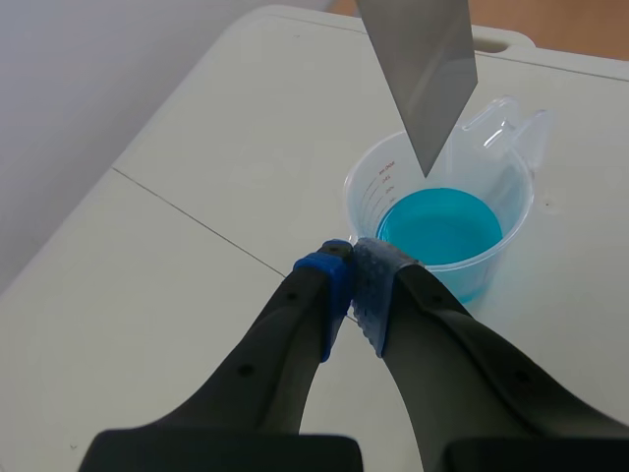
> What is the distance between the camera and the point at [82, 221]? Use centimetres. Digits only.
41.1
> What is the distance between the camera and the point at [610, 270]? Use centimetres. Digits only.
23.1
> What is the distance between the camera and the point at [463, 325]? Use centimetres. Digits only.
7.0
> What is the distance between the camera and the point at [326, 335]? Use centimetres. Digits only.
9.8
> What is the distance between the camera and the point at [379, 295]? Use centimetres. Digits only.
10.0
